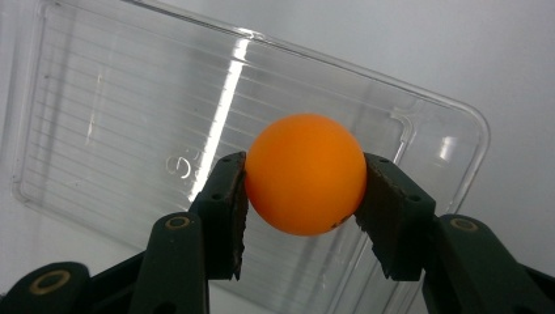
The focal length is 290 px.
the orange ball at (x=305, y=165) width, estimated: 1.3 inches
